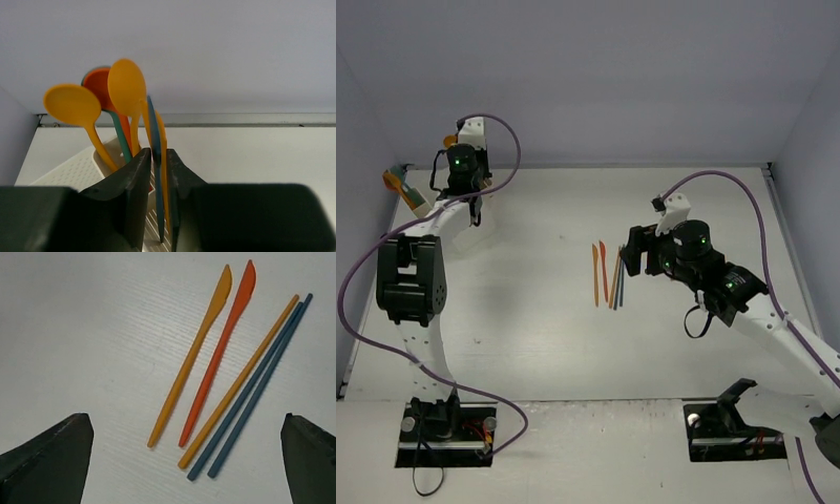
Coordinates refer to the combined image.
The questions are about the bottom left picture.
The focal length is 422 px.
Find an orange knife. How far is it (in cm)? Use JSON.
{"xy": [193, 351], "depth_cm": 38.9}
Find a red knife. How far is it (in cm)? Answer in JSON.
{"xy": [222, 347], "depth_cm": 38.5}
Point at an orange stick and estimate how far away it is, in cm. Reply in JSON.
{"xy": [242, 377], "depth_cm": 37.3}
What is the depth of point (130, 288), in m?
0.424
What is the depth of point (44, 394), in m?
0.412
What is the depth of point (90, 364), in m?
0.410
